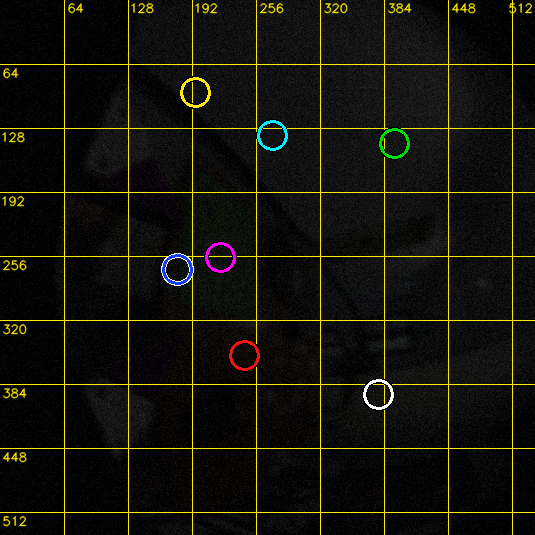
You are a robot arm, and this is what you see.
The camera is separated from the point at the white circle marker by 53.4 inches.
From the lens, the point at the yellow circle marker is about 49.7 inches away.
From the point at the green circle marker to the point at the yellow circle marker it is 67.9 inches.
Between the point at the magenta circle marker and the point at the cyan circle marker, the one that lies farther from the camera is the point at the cyan circle marker.
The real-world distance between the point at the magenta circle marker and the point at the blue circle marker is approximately 4.4 inches.
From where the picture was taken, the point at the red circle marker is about 16.3 inches away.
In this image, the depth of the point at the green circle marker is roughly 61.4 inches.
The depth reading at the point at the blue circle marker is 12.4 inches.
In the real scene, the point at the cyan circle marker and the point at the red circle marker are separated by 72.3 inches, point to point.
